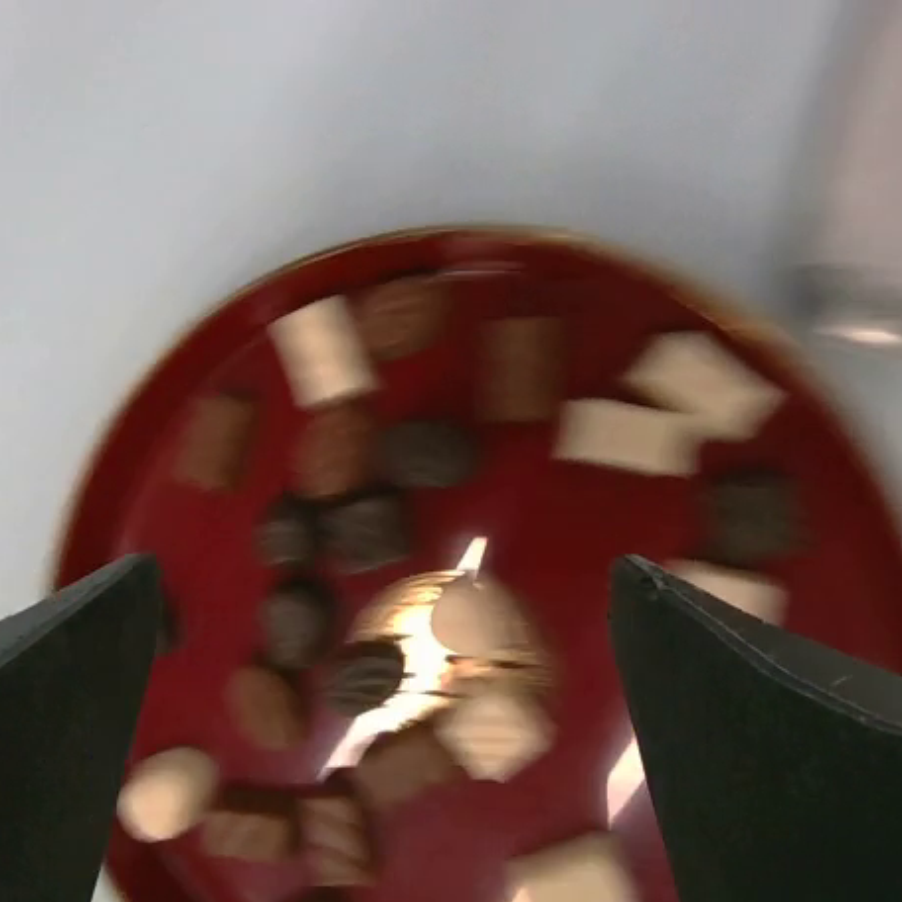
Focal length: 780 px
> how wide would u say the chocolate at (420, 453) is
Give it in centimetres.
2.2cm.
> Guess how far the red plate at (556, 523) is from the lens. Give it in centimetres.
26.9cm.
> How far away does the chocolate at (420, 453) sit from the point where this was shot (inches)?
10.5in.
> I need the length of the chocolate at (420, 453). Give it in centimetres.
3.4cm.
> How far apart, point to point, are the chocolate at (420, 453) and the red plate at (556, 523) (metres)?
0.053m.
